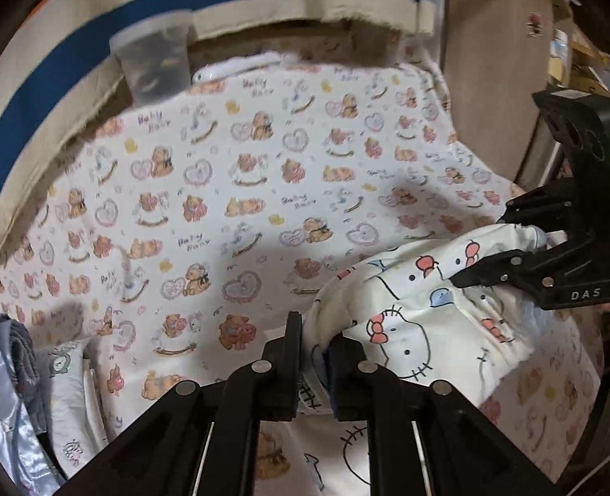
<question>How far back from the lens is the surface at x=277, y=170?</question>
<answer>approximately 30.3 cm</answer>
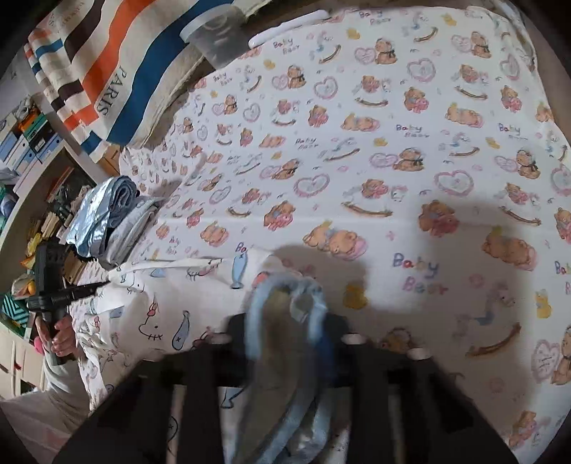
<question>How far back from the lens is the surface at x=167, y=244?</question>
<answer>approximately 26.2 cm</answer>
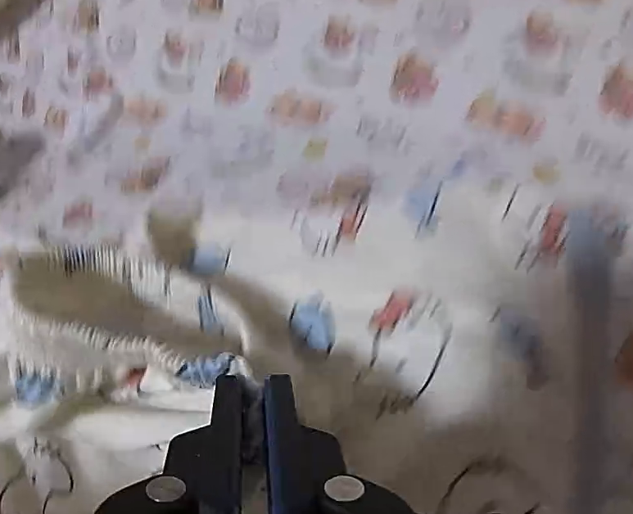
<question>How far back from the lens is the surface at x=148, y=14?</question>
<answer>approximately 35.5 cm</answer>
